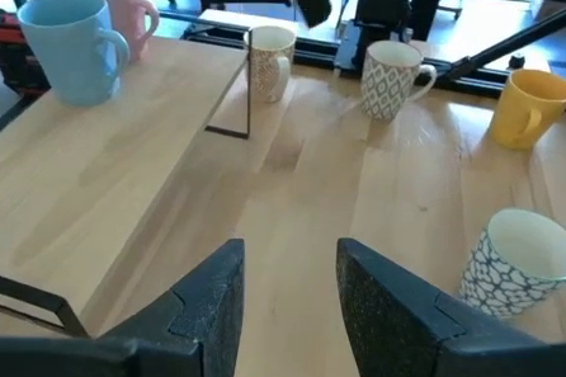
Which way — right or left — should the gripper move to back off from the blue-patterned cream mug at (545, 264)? left
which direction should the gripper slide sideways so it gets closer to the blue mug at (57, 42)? left
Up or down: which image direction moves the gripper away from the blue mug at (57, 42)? down
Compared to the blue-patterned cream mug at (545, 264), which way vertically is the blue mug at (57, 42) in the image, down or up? up
